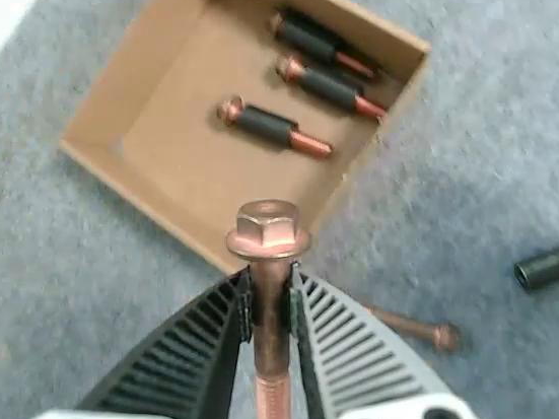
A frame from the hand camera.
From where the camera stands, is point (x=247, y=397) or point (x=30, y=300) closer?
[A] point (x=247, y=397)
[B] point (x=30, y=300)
A
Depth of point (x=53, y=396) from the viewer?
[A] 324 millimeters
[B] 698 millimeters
A
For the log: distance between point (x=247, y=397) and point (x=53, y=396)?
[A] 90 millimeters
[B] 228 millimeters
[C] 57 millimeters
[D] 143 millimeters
D
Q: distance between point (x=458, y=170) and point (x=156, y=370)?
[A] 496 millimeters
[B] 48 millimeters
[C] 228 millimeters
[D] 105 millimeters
C
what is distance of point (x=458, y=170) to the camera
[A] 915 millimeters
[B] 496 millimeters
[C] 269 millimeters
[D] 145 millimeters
C
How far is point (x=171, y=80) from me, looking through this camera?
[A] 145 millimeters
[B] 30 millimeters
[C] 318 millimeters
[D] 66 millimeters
C
